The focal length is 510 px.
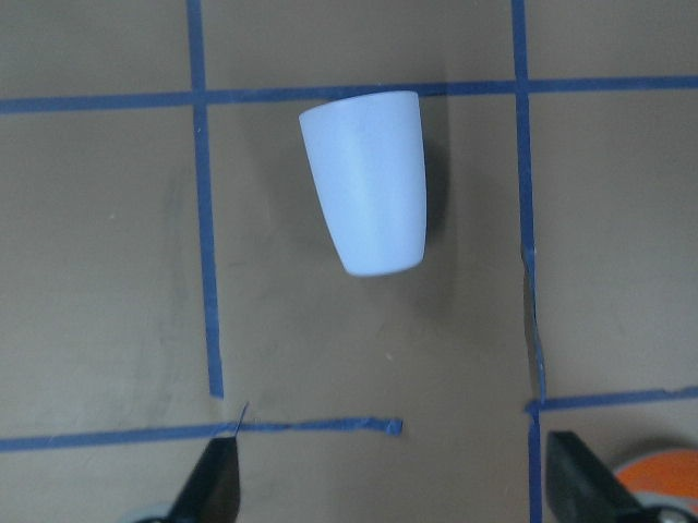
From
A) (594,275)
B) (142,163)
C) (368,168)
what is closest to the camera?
(368,168)

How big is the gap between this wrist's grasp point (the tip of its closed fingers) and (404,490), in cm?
25.8

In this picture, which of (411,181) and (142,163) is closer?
(411,181)

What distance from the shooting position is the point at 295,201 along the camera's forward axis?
37.0 centimetres

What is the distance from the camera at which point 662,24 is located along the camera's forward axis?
379mm

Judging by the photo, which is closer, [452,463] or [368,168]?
[368,168]

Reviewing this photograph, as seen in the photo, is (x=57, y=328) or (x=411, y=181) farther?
(x=57, y=328)

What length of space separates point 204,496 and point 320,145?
0.237 metres

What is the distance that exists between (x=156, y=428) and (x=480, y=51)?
1.203 feet

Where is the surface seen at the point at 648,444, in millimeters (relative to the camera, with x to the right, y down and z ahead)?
(235, 143, 398)

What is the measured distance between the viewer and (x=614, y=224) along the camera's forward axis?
1.268ft

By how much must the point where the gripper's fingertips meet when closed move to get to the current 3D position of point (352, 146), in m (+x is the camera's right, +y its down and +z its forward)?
(-0.011, -0.128, 0.145)

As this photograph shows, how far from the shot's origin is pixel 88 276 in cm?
36.3

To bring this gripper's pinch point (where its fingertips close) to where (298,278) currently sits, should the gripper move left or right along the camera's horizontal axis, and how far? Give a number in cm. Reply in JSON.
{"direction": "left", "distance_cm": 5.1}

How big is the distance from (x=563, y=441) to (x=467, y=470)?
11.02 inches

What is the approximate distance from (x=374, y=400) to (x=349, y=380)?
2.4cm

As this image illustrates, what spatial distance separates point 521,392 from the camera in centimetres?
39.0

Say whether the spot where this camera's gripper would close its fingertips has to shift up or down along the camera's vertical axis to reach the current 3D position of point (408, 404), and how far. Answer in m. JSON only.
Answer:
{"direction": "down", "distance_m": 0.050}

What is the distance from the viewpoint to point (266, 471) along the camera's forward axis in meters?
0.380

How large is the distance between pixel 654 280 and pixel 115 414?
420 mm

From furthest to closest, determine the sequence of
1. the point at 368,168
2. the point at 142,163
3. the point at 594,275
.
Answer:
the point at 594,275 → the point at 142,163 → the point at 368,168

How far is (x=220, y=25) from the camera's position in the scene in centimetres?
35.9

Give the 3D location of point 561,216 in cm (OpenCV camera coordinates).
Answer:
(16.0, -3.6, 38.3)

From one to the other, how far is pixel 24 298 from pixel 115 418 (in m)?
0.108

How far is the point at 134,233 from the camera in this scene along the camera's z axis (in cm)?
36.3

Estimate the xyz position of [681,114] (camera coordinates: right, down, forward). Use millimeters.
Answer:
(252, -114, 385)

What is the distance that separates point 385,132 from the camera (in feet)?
1.002
